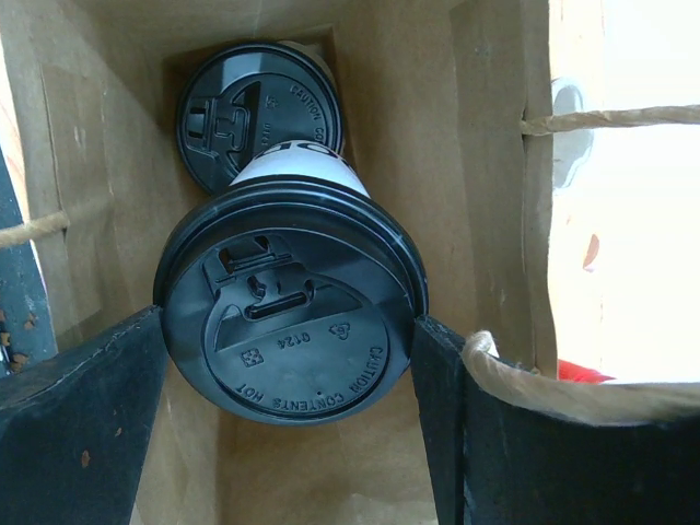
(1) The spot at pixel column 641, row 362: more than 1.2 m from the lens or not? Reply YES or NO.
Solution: NO
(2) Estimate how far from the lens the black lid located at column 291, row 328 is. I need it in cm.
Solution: 13.9 cm.
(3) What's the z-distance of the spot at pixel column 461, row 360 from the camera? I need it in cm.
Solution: Depth: 10.0 cm.
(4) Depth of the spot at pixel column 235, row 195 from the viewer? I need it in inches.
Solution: The spot at pixel column 235, row 195 sits about 5.0 in away.
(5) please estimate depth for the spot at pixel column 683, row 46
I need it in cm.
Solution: The spot at pixel column 683, row 46 sits about 58.9 cm away.
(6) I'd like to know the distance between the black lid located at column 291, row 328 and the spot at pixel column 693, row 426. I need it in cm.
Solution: They're about 10.7 cm apart.
